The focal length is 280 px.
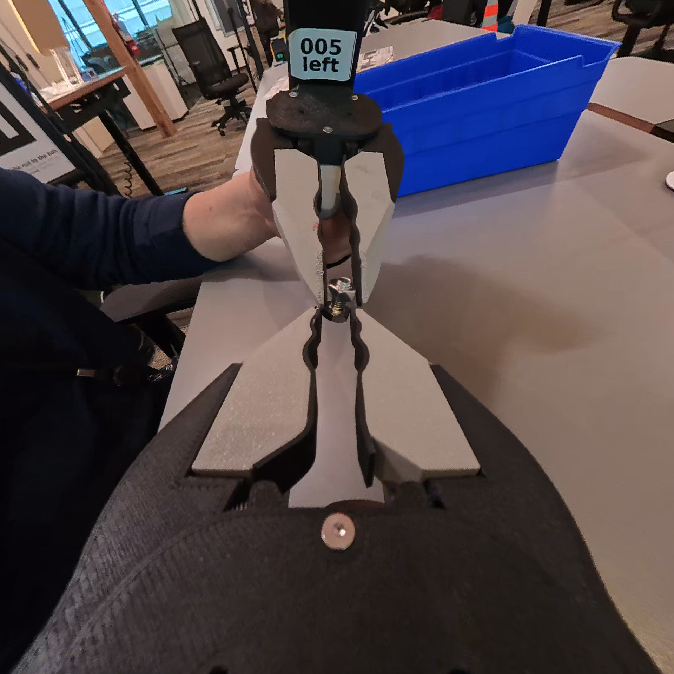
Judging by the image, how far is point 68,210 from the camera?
30.5cm

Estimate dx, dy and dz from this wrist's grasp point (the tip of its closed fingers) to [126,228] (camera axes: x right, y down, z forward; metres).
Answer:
(-0.242, -0.110, 0.173)

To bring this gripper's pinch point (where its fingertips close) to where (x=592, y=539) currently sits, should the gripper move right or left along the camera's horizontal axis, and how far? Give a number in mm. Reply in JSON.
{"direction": "right", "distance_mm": 129}

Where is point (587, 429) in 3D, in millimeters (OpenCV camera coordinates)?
(152, 56, 171)

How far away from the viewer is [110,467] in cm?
27.5

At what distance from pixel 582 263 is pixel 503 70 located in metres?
0.384

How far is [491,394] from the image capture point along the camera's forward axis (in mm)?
197

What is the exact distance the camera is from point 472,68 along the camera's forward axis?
424 millimetres

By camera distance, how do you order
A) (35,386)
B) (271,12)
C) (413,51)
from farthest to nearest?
1. (271,12)
2. (413,51)
3. (35,386)

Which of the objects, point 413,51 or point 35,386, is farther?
point 413,51

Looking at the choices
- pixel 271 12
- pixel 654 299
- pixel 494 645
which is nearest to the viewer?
pixel 494 645

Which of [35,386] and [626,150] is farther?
[626,150]

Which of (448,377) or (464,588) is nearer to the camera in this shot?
(464,588)

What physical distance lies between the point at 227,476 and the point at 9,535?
0.302 meters

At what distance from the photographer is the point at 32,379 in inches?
10.19

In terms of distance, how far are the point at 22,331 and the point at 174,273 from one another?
0.149 meters

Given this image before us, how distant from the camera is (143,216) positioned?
323 mm

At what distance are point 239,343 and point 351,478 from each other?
0.166 meters

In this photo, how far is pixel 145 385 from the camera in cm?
33.7

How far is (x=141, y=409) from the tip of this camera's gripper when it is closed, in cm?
29.4

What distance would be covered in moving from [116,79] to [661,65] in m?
3.002

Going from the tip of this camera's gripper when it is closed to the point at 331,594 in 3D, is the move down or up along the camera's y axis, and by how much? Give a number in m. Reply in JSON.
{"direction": "down", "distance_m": 0.053}

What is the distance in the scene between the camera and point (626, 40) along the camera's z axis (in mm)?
2155

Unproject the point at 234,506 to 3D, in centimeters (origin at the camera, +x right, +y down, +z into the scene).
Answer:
(-2.1, 3.5, 5.9)

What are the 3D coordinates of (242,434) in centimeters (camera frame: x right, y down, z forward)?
(-2.4, 2.5, 7.1)

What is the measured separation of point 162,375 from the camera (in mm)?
350

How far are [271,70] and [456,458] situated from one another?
1.798m
